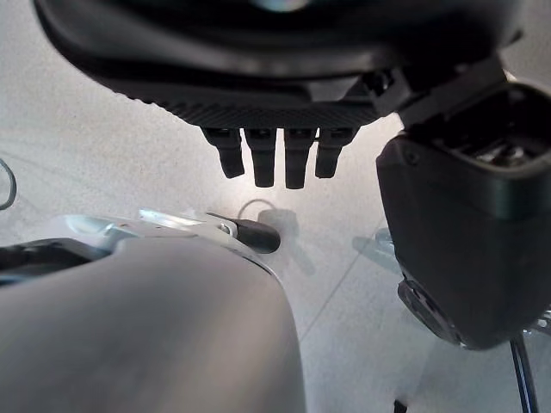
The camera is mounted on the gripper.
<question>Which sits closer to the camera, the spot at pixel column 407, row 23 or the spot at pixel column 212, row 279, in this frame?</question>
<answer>The spot at pixel column 407, row 23</answer>
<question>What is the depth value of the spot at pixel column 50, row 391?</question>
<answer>7.1 cm</answer>
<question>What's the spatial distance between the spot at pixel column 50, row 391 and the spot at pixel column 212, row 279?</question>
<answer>8.6 cm</answer>
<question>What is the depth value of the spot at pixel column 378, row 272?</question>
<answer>59.6 cm</answer>
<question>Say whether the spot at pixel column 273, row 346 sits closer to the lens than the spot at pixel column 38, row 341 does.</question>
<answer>Nope</answer>
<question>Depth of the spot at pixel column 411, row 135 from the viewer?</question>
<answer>5.9 cm</answer>
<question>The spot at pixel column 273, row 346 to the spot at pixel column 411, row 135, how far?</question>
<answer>14.4 cm</answer>
